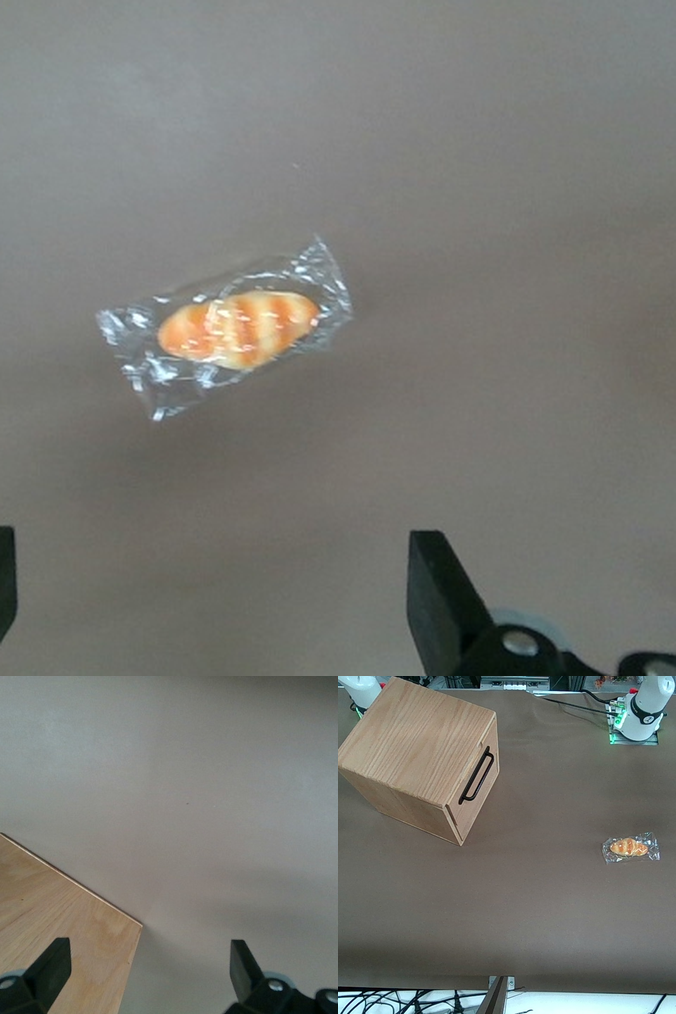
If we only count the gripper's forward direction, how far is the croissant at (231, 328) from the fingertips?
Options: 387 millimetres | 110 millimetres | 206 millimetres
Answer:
387 millimetres
